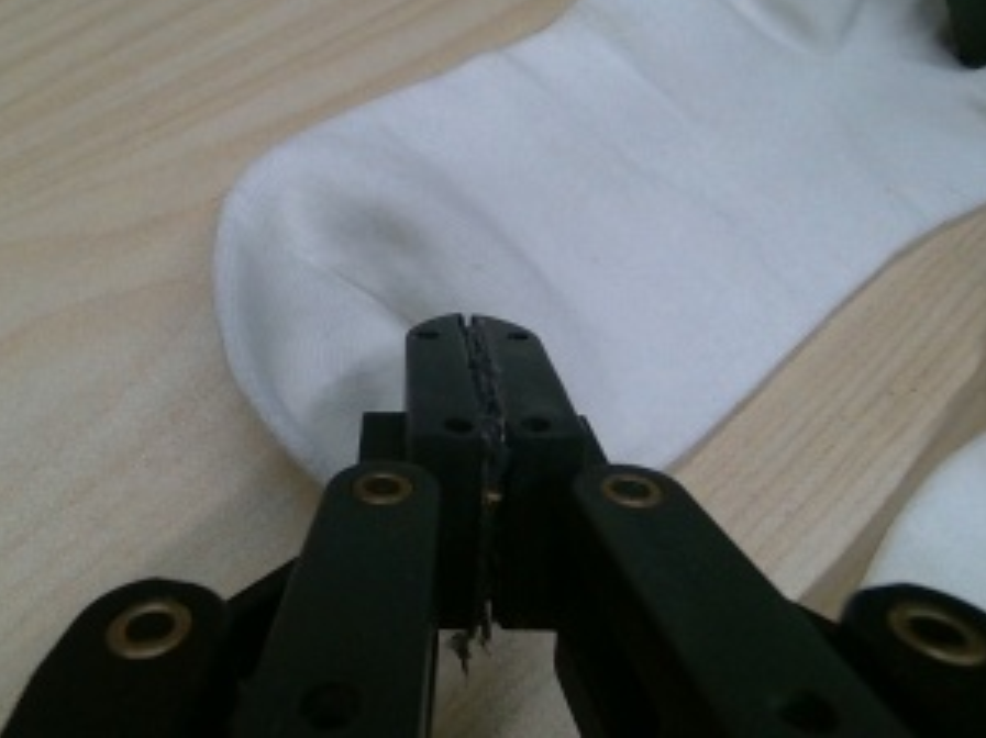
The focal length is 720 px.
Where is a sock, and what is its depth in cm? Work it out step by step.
Pixel: (651, 182)
Endpoints: (537, 36), (736, 404)
Span in the image = sqrt((736 - 537)**2 + (404 - 36)**2) = 418 px
Real span ~ 7.9 cm
Distance = focal length * real span / span in the image = 720 * 7.9 / 418 = 13.6 cm
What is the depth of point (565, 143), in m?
0.126
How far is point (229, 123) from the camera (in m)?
0.137
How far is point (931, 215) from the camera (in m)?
0.142
